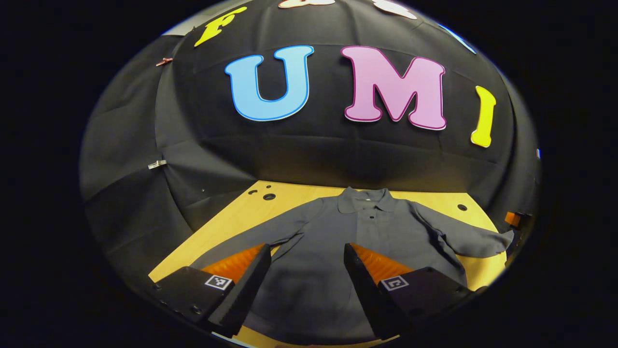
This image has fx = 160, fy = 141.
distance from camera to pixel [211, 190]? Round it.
Roughly 28 in.
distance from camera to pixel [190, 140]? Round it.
Roughly 24 in.
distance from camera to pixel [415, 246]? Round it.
Roughly 12 in.
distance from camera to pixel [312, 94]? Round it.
Roughly 16 in.
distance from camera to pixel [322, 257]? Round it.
Roughly 13 in.
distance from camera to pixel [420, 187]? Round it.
Roughly 20 in.
